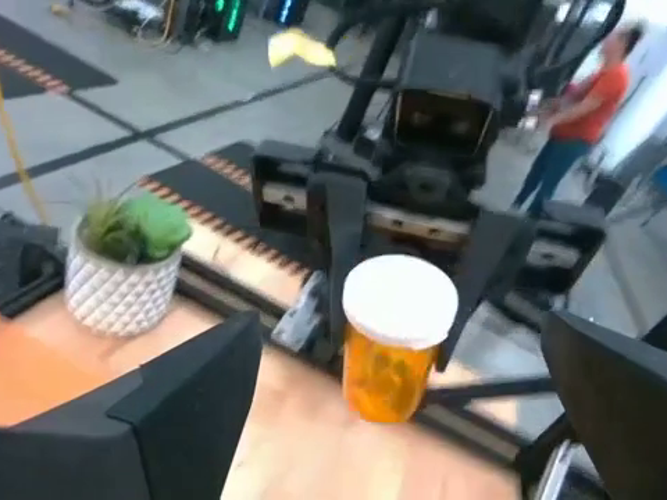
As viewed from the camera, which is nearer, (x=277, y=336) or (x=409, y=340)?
(x=409, y=340)

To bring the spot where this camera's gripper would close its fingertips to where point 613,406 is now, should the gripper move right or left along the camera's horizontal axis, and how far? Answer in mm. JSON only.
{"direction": "right", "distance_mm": 33}

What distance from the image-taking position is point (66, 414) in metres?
0.063

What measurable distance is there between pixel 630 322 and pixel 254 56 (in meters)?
4.129

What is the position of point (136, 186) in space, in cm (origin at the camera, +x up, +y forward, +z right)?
(31.1, 228.1, -96.4)

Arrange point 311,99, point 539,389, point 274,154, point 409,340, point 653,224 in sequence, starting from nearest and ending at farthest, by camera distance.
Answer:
point 409,340 → point 274,154 → point 539,389 → point 311,99 → point 653,224

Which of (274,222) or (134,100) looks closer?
(274,222)

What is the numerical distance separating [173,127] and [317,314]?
2494 mm

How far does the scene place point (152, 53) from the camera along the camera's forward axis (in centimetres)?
366.4

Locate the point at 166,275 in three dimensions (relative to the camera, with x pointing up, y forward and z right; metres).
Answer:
(-0.033, 0.592, -0.214)

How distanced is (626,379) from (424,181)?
0.161 meters

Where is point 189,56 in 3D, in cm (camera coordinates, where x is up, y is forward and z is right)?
(164.9, 391.0, -121.5)

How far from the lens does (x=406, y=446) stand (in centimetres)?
64.0

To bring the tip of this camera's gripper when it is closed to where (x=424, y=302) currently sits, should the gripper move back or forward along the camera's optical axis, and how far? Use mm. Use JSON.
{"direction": "forward", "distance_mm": 64}

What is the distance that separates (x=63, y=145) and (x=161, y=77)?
1.298 m

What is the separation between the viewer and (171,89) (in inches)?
129.01

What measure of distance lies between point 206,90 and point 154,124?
0.818m

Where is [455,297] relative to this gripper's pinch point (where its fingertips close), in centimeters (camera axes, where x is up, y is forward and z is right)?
(0.1, 6.5, 3.0)

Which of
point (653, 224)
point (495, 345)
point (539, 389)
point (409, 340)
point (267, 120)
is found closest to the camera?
point (409, 340)

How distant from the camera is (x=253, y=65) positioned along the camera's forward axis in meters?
4.352

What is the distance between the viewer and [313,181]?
218 millimetres

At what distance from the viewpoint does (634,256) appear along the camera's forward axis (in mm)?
4254

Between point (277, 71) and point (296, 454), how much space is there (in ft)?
14.504

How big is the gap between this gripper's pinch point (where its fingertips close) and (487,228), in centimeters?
11.4

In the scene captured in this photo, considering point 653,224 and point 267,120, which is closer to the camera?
point 267,120

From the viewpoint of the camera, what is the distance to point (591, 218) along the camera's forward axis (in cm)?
21.0

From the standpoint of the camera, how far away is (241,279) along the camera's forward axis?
78.0cm
